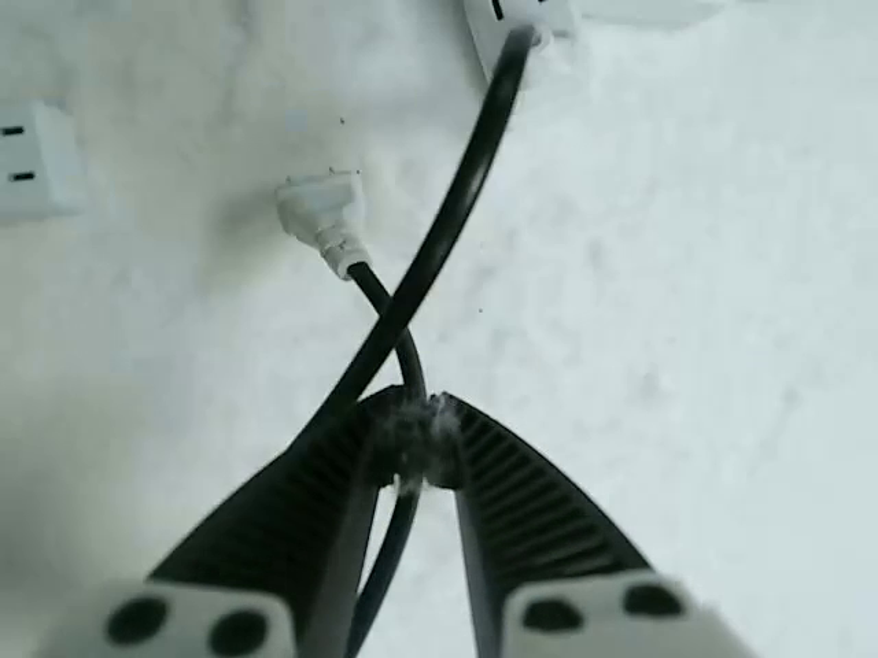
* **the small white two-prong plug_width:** 2.3 cm
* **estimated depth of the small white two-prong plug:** 18.5 cm
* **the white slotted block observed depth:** 15.9 cm
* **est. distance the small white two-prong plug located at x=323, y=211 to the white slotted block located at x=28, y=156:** 7.6 cm
